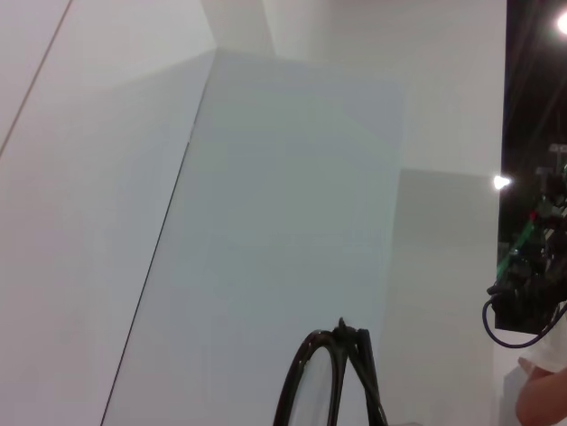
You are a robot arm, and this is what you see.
Prompt: What distance is the surface at column 288, row 70 from the camera at? Answer in mm.
Response: 1087

Prompt: What distance is the surface at column 273, row 60 from the camera at? Answer in mm.
Response: 1091

Prompt: What distance is the surface at column 211, row 45 from the camera at? Answer in mm.
Response: 1075

Prompt: What distance is the surface at column 20, row 408 from the camera at? Answer in mm.
Response: 632

Prompt: What distance is the surface at column 190, row 401 from the camera at? Answer in mm.
Response: 835

Prompt: What distance is the surface at column 88, row 23 from the camera at? Answer in mm.
Response: 675

Prompt: How far from the camera would you say the surface at column 330, row 54 is? Answer in mm.
Response: 2264

Prompt: How far does the surface at column 190, row 401 sit from the surface at column 211, row 45? Answer in mm.
Response: 655

